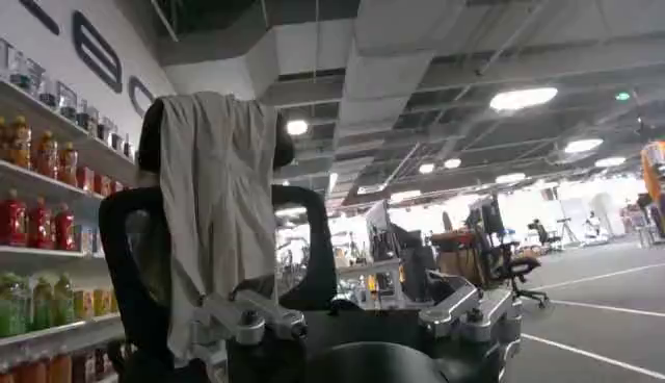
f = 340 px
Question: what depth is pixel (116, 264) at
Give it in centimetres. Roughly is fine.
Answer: It's about 35 centimetres away.

